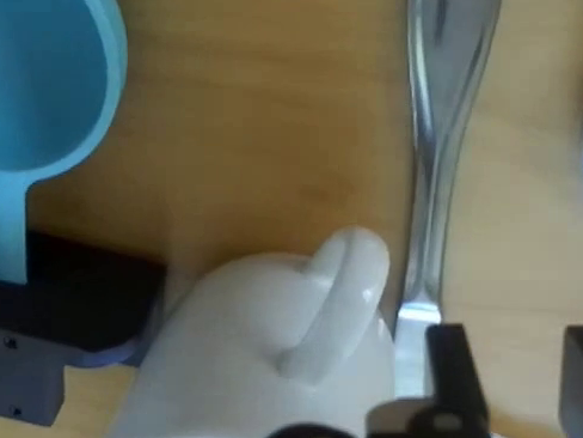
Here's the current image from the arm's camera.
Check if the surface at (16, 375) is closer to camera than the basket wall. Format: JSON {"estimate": null}
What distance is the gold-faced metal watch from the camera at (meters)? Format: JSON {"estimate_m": null}
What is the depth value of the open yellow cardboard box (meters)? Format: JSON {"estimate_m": null}
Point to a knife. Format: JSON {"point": [447, 55]}
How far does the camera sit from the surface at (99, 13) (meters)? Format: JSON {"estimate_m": 0.25}
